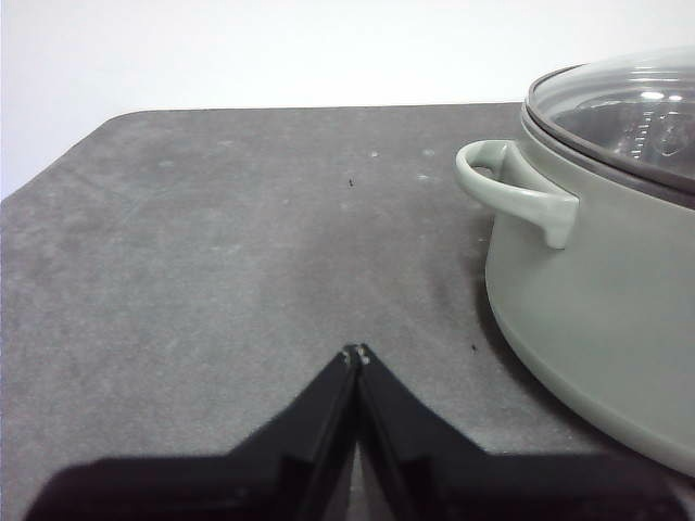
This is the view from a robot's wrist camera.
In this picture, how far from the camera is the point at x=39, y=87?
(1) 2.989 meters
(2) 6.032 meters
(3) 1.482 meters
(4) 0.734 meters
=> 4
How far is the point at x=227, y=356 to the point at x=620, y=197?
(1) 0.505 meters
(2) 1.109 meters
(3) 0.105 meters
(4) 0.230 meters
=> 4
Find the distance between the point at x=166, y=286 and the camera.
(1) 0.184 meters
(2) 0.740 meters
(3) 0.092 meters
(4) 0.369 meters
=> 4
Find the distance between the point at x=666, y=153 and the camera.
(1) 0.600 meters
(2) 0.331 meters
=> 2
